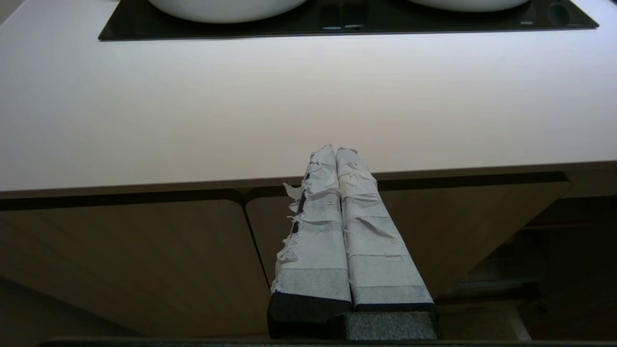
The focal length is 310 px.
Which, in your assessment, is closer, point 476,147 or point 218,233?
point 476,147

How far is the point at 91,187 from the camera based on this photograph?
0.325 m

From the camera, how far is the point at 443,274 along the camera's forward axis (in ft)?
2.044

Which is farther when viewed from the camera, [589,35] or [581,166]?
[589,35]

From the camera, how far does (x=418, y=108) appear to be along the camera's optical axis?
15.31 inches

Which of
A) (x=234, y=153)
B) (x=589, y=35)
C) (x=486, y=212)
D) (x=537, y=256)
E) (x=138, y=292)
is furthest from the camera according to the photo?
(x=537, y=256)

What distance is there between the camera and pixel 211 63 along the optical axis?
1.428 feet

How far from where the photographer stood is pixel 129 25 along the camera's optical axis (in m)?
0.491

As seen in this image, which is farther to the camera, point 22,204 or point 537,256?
point 537,256

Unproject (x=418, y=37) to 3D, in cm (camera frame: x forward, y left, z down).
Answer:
(48.1, -17.0, -21.4)

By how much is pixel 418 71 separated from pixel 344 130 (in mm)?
157

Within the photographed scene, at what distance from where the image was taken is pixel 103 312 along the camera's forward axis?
735mm

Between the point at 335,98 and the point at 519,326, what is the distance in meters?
1.136

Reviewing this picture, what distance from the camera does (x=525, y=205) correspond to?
0.410 metres

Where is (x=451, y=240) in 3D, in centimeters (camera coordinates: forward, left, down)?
(48.3, -22.2, 9.9)

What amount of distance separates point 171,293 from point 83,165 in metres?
0.384

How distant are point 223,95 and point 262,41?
0.408 feet

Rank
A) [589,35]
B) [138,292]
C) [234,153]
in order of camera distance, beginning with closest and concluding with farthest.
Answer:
[234,153]
[589,35]
[138,292]

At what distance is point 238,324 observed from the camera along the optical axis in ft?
2.958

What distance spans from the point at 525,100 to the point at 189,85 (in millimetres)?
437

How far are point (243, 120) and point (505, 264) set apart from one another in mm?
921

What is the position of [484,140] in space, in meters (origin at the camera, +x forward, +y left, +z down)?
(0.359, -0.203, -0.042)

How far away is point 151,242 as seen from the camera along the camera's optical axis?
43.2 centimetres
